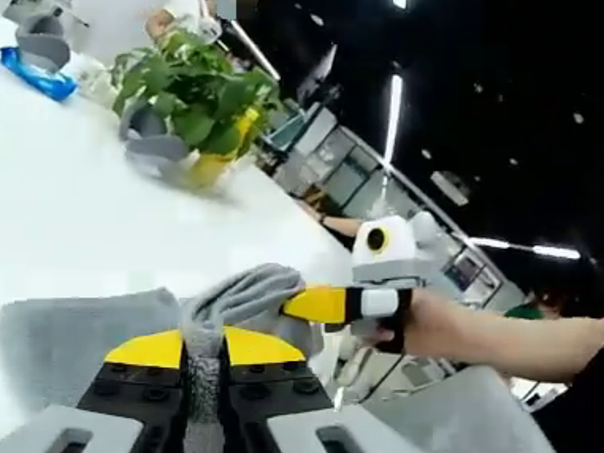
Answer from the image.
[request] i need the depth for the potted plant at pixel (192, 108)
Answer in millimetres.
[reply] 597 millimetres.
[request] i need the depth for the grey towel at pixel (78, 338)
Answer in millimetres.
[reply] 180 millimetres.
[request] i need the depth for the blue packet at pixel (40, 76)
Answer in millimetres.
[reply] 412 millimetres.
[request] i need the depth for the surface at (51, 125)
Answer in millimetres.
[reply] 380 millimetres.
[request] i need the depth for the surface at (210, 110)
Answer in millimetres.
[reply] 604 millimetres.
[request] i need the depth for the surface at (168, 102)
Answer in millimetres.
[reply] 578 millimetres.
